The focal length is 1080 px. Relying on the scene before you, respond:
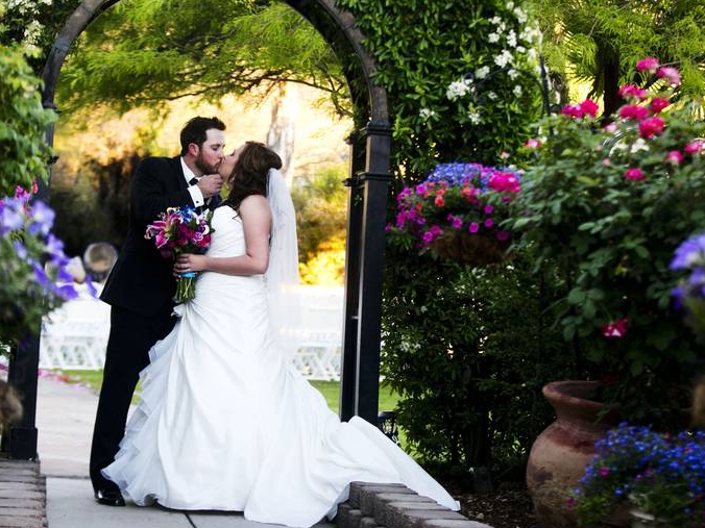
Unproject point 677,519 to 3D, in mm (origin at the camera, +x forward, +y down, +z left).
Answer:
(3981, 932, -1185)

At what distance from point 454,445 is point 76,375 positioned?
9836 mm

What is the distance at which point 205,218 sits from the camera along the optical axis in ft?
19.9

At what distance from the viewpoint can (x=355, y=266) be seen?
6618 mm

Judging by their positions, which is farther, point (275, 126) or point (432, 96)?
point (275, 126)

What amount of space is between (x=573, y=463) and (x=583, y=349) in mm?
907

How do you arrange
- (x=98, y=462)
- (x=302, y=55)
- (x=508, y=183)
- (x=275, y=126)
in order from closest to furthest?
(x=508, y=183) → (x=98, y=462) → (x=302, y=55) → (x=275, y=126)

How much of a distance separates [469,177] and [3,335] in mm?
2831

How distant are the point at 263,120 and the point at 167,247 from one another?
801 inches

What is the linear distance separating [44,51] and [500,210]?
2.68 meters

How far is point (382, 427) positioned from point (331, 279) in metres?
16.1

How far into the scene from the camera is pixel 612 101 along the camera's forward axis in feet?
37.4

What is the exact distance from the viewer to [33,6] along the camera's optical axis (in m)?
5.86

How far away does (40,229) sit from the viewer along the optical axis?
3072mm

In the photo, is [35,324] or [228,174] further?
[228,174]

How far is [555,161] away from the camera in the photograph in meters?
4.63

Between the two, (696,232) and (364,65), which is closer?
(696,232)

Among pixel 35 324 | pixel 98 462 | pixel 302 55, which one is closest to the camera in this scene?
pixel 35 324

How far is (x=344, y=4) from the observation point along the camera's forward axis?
6.31 meters

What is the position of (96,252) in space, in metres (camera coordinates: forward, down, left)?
(26.20, -0.28, 6.20)

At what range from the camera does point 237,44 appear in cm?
1233

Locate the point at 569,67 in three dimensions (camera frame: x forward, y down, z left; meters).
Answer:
(11.34, -2.06, -2.28)

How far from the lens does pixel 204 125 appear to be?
6.17 m
